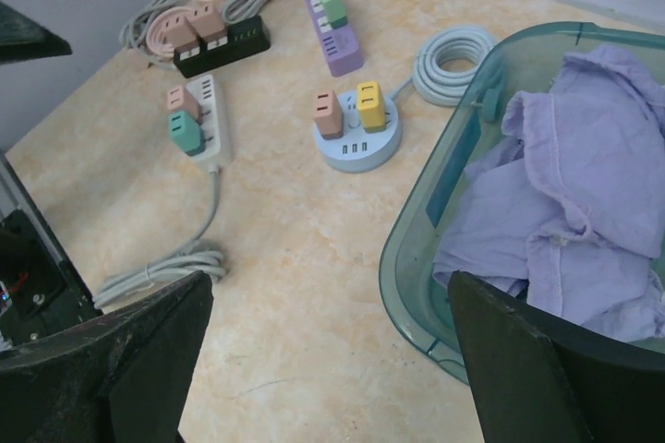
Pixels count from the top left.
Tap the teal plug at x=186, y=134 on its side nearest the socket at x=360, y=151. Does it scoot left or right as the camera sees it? left
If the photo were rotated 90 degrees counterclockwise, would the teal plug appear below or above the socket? below
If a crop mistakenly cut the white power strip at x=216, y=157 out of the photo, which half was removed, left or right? left
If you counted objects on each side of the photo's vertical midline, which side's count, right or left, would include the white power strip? left
